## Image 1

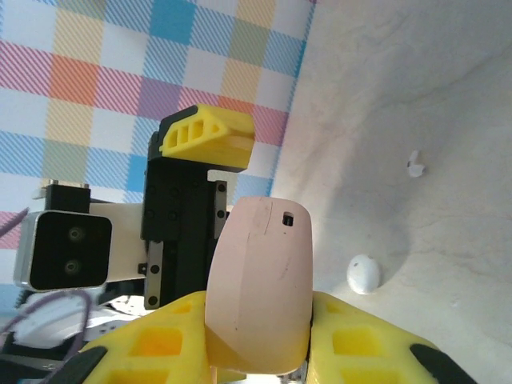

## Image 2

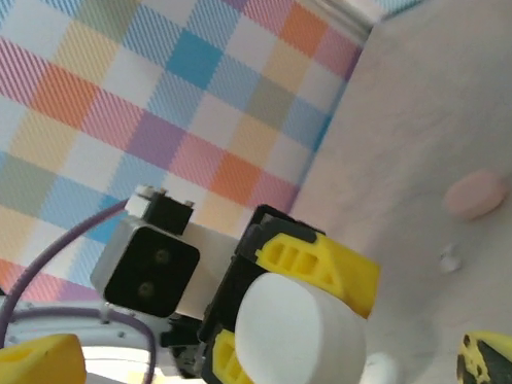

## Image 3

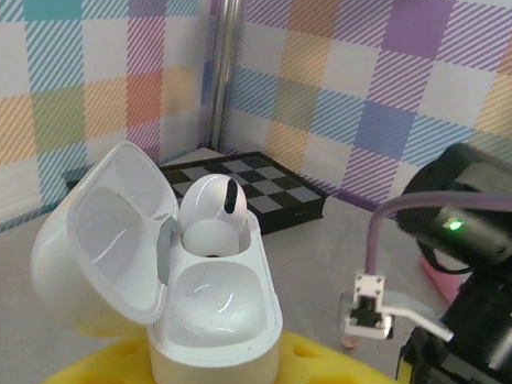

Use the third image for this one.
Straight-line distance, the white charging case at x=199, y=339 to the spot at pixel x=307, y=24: 80.9 cm.
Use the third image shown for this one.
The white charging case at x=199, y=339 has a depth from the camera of 6.1 cm.
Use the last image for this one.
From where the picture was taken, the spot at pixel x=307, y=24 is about 79.6 cm away.
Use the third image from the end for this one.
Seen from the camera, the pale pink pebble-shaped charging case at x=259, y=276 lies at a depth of 7.8 cm.
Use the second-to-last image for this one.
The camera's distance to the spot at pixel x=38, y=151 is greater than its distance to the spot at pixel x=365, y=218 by 12.2 cm.
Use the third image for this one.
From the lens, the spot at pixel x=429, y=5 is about 69.6 cm away.
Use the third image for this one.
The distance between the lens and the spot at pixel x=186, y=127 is 88.0 cm.
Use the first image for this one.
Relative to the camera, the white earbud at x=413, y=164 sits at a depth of 35.2 cm.
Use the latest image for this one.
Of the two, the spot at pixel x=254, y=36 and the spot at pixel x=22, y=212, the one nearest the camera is the spot at pixel x=22, y=212.
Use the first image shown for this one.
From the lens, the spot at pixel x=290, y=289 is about 7.8 cm away.
